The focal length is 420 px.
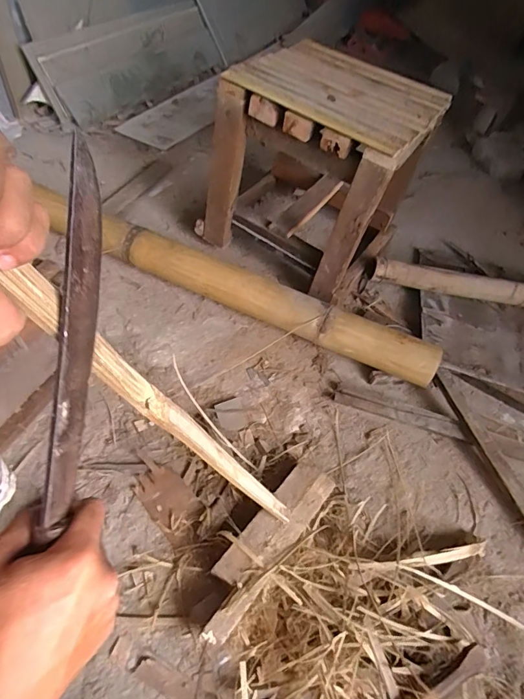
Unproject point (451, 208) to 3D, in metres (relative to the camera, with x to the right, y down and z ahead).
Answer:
(0.627, -0.467, 1.398)

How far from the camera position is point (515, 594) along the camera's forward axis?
0.72 m

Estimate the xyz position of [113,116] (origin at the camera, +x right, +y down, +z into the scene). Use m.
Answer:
(-0.512, -0.802, 1.460)

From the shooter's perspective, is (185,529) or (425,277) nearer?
(185,529)

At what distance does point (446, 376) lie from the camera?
2.876ft

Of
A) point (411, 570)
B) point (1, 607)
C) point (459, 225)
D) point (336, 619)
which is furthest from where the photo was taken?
point (459, 225)

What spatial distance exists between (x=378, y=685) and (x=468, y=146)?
1829 millimetres

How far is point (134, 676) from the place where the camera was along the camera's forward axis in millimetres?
614

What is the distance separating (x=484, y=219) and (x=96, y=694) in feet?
5.05

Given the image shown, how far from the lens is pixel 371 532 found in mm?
767

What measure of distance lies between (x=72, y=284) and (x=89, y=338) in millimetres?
39

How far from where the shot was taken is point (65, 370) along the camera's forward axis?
254 mm

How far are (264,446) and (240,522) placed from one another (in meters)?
0.15

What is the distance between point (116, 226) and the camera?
992mm

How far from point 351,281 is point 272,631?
75.0 cm

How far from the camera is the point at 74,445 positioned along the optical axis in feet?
0.90

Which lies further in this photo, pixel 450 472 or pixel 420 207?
pixel 420 207

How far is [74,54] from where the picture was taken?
1.35 metres

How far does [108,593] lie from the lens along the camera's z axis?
0.26 m

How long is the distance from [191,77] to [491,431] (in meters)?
1.65

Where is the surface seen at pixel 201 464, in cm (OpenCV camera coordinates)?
(-11.4, 21.7, 80.0)

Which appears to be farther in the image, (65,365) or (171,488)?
(171,488)

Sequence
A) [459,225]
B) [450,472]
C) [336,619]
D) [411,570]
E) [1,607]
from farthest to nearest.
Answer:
[459,225] → [450,472] → [411,570] → [336,619] → [1,607]
